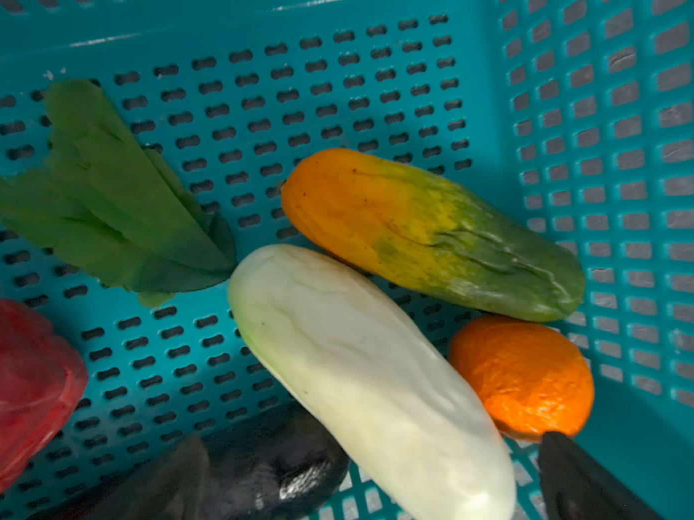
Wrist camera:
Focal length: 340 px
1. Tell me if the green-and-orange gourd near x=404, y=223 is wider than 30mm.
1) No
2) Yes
2
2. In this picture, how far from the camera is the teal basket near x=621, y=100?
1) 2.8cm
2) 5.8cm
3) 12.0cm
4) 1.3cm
3
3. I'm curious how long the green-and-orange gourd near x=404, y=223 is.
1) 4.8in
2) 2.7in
1
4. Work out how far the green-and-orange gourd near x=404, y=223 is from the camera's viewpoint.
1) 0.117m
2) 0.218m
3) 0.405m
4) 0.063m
1
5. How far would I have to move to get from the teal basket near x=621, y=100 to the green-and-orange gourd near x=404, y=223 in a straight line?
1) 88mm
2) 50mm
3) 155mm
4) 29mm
1
